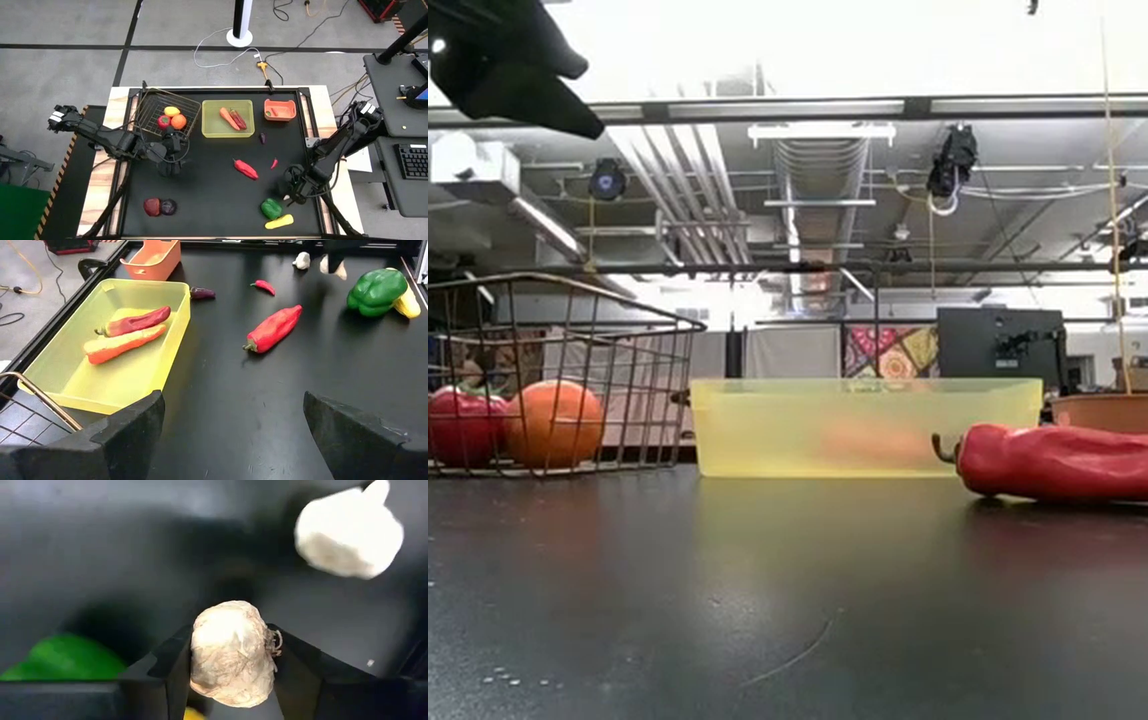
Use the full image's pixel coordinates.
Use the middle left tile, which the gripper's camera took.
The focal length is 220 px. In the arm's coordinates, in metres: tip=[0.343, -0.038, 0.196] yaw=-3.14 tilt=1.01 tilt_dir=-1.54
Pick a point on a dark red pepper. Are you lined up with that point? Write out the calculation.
Dark red pepper: pixel (134, 321)
Going straight down, the gripper lands at: (231, 476)
Error right in the picture ≈ -0.170 m
Error up in the picture ≈ 0.252 m
Picture right, in the arm's axes = (cos(yaw), sin(yaw)) = (cos(-3.14), sin(-3.14)) = (-1.000, -0.002)
Picture up, in the arm's axes = (-sin(yaw), cos(yaw)) = (0.002, -1.000)
Move = error right · picture right + error up · picture up = -0.170 · (-1.000, -0.002) + 0.252 · (0.002, -1.000) = (0.171, -0.252) m
New position = tip + move = (0.343, -0.038) + (0.171, -0.252) = (0.514, -0.290) m
Length of the move = √(0.171² + (-0.252)²) = 0.305 m
Lined up (within 0.02 m)? 0.305 ≥ 0.02, so no
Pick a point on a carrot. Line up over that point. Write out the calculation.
Carrot: pixel (124, 345)
Going straight down, the gripper lands at: (231, 476)
Error right in the picture ≈ -0.180 m
Error up in the picture ≈ 0.202 m
Picture right, in the arm's axes = (cos(yaw), sin(yaw)) = (cos(-3.14), sin(-3.14)) = (-1.000, -0.002)
Picture up, in the arm's axes = (-sin(yaw), cos(yaw)) = (0.002, -1.000)
Move = error right · picture right + error up · picture up = -0.180 · (-1.000, -0.002) + 0.202 · (0.002, -1.000) = (0.180, -0.202) m
New position = tip + move = (0.343, -0.038) + (0.180, -0.202) = (0.523, -0.240) m
Length of the move = √(0.180² + (-0.202)²) = 0.271 m
Lined up already (within 0.02 m)? 0.271 ≥ 0.02, so no
